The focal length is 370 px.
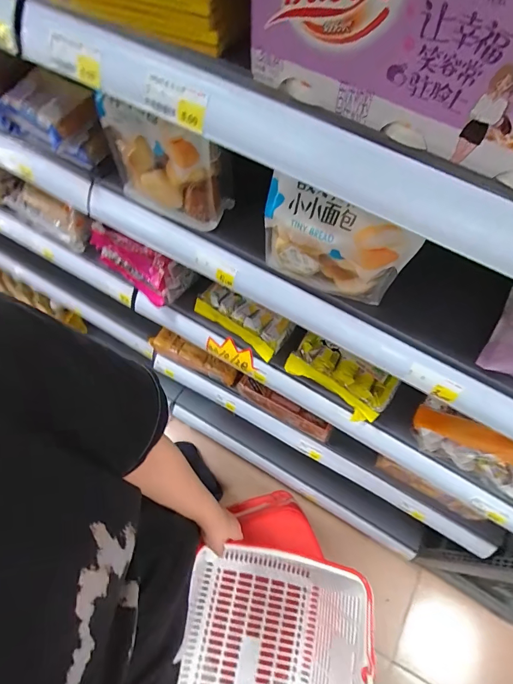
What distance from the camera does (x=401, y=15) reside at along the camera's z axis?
0.207 m

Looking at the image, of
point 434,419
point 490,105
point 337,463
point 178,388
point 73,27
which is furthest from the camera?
point 178,388

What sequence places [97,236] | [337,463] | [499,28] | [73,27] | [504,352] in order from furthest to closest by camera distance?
1. [337,463]
2. [97,236]
3. [504,352]
4. [73,27]
5. [499,28]

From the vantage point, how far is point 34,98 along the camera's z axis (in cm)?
45.7

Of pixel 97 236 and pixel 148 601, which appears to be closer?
pixel 148 601

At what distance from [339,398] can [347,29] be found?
1.680ft

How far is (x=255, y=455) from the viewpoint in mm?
1271

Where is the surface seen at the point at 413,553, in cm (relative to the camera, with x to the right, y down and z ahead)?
(48.4, 65.2, 115.6)

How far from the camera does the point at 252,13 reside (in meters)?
0.239

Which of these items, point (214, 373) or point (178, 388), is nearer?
point (214, 373)

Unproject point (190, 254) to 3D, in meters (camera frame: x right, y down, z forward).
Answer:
(-0.086, -0.115, 0.491)

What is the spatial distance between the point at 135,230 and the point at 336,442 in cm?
62.8

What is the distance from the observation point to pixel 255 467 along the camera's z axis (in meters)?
1.368

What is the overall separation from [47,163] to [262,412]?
0.649m

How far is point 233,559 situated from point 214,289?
0.574 m

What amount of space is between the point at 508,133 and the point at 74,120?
1.520 ft

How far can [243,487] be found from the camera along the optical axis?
1.353m

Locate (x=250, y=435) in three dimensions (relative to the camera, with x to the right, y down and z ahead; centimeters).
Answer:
(-1.9, 31.2, 125.6)

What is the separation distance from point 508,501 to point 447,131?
58.5 centimetres

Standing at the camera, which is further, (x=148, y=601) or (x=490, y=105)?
(x=148, y=601)

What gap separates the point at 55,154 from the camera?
50.8 centimetres

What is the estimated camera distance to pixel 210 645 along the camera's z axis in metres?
0.748

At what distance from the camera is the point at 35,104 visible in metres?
0.461
